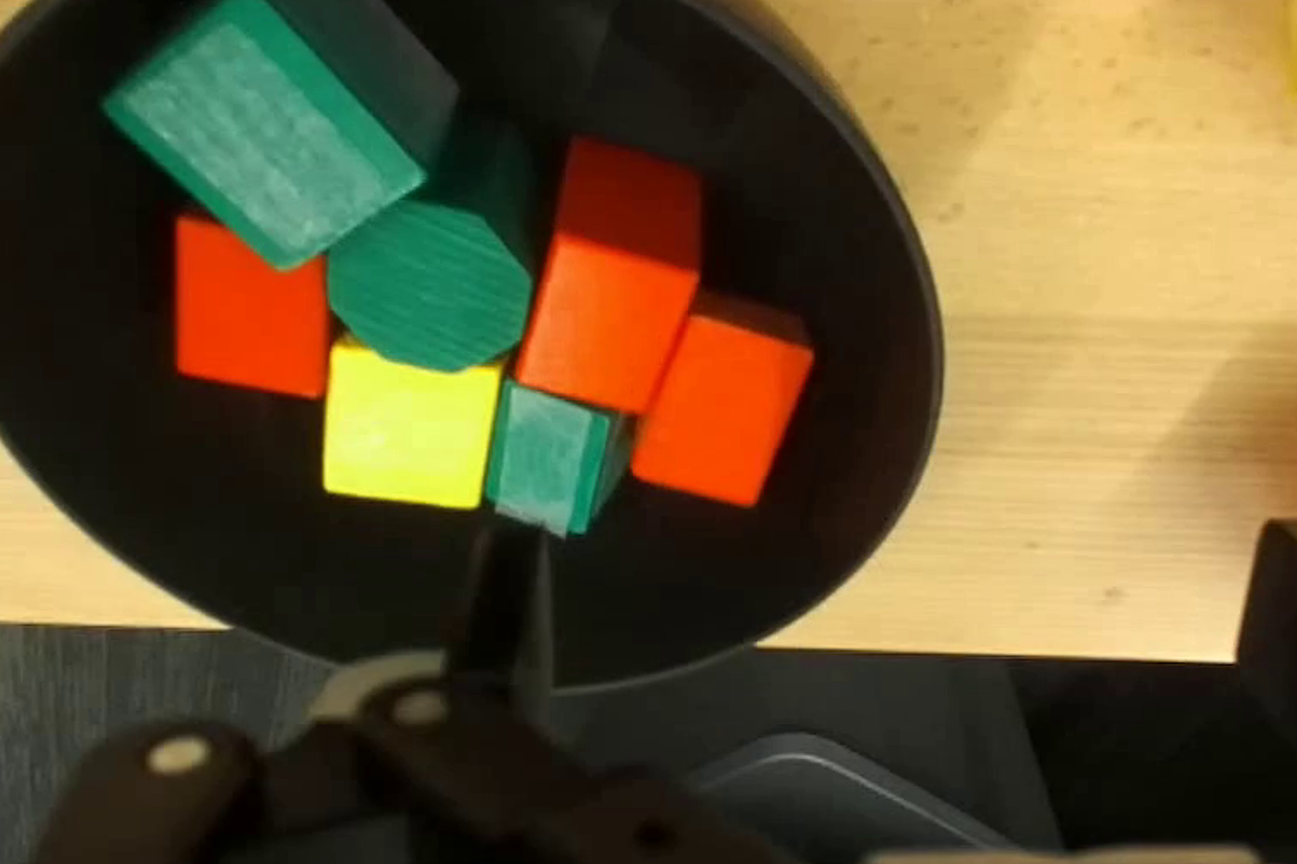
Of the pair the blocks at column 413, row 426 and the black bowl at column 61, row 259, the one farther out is the blocks.
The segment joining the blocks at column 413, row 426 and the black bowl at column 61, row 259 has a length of 71 millimetres.
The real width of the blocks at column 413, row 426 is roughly 34 millimetres.
